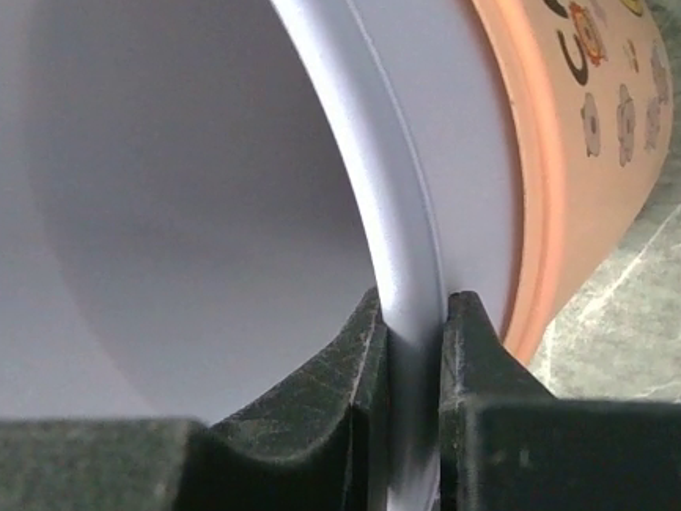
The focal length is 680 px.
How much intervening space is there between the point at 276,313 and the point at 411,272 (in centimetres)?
15.7

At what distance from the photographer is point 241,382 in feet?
0.874

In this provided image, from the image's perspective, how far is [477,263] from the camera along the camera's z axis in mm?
145

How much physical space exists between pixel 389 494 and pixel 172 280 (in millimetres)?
173

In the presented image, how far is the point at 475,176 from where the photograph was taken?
0.145m

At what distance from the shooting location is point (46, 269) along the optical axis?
284 millimetres

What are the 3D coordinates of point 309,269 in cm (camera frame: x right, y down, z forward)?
(-1.1, 0.5, 27.5)

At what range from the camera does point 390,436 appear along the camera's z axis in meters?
0.125

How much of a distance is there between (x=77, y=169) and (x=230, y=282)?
0.073m

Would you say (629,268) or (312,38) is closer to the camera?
(312,38)

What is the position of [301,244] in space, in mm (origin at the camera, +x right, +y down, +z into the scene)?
(-15, -5, 279)

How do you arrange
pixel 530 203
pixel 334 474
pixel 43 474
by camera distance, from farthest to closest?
pixel 530 203, pixel 334 474, pixel 43 474

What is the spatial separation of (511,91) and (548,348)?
324 millimetres

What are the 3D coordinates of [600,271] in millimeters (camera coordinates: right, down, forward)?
(166, 10, 417)

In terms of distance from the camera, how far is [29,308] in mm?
282

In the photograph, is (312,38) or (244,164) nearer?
(312,38)

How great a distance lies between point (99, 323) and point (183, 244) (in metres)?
0.043

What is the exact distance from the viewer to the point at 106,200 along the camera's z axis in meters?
0.284

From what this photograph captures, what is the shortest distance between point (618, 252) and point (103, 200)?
0.294m

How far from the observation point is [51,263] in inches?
11.21

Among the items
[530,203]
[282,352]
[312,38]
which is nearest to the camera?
[312,38]

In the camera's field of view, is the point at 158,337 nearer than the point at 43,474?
No

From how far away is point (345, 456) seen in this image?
0.259 feet
